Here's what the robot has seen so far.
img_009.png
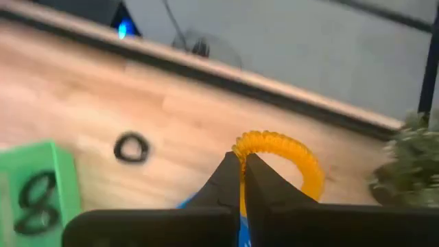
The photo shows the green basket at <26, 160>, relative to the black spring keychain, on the left.
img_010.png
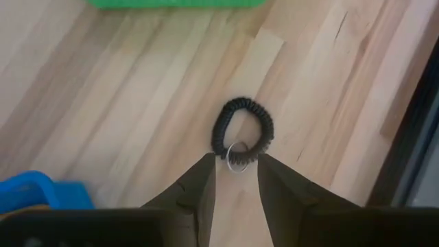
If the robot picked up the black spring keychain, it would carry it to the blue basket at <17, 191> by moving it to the left in the frame.
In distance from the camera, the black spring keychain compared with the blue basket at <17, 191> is farther.
